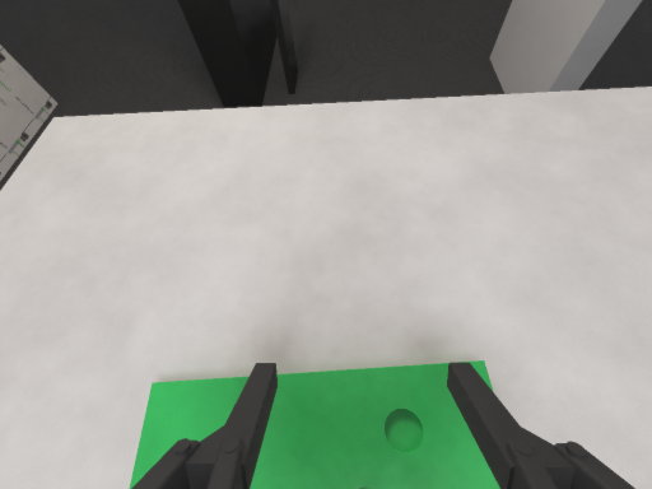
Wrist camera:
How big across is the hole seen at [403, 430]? 21 mm
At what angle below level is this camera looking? 61°
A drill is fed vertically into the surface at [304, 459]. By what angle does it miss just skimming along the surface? 90°
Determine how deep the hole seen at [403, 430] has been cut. 5 mm
